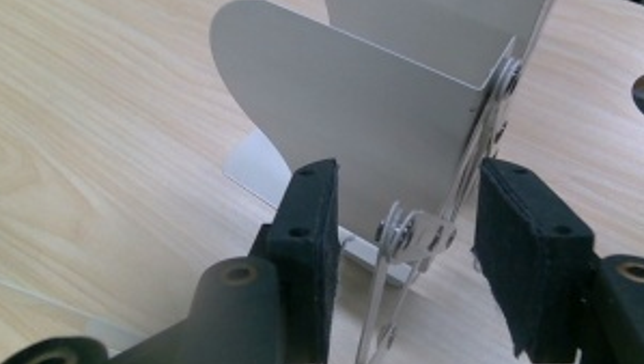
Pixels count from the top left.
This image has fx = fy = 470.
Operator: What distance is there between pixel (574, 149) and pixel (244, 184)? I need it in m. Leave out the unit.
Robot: 0.203
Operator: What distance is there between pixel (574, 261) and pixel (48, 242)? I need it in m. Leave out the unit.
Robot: 0.288
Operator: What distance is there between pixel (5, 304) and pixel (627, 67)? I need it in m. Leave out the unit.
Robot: 0.407
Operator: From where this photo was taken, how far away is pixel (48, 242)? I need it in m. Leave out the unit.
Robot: 0.282
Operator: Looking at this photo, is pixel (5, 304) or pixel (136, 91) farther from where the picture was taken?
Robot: pixel (136, 91)
